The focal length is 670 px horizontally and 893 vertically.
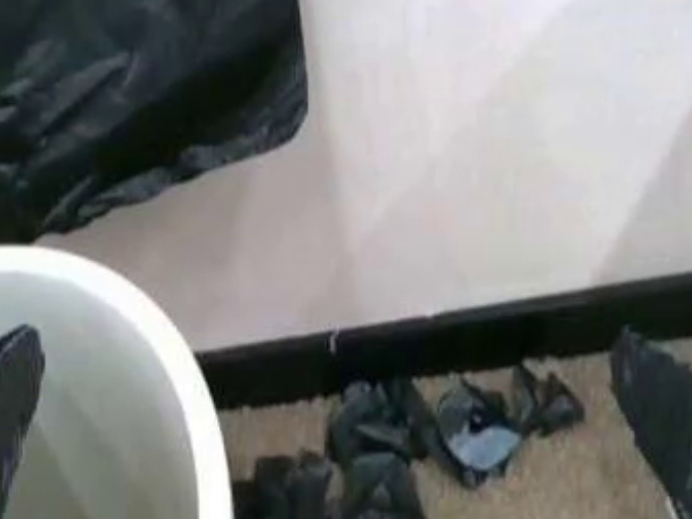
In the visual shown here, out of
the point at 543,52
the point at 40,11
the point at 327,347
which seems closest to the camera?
the point at 40,11

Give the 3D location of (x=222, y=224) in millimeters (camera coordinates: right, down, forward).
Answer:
(-93, -19, 494)

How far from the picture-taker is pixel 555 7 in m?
0.432

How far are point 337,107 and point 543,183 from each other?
153 millimetres

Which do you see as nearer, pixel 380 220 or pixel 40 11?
pixel 40 11

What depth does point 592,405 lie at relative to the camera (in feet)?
1.769

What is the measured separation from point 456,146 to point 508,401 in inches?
6.57

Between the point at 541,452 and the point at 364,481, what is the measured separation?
132mm

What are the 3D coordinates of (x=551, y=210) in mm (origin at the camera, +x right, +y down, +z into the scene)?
(143, -25, 504)

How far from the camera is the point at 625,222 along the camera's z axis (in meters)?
0.518

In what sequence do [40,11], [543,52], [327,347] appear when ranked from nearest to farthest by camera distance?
1. [40,11]
2. [543,52]
3. [327,347]

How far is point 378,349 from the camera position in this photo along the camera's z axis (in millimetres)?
553

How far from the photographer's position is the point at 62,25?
33.2cm

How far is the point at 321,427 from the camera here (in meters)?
0.561

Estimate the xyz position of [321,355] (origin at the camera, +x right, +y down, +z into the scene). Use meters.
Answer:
(-0.022, 0.060, 0.554)

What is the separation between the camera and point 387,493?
0.506 m

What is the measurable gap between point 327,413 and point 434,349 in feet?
0.320

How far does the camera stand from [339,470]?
0.535m

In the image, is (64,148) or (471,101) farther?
(471,101)

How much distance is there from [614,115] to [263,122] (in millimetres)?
240

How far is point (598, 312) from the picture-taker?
553mm

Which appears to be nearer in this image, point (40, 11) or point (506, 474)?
point (40, 11)

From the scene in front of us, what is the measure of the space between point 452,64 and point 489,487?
0.229 m
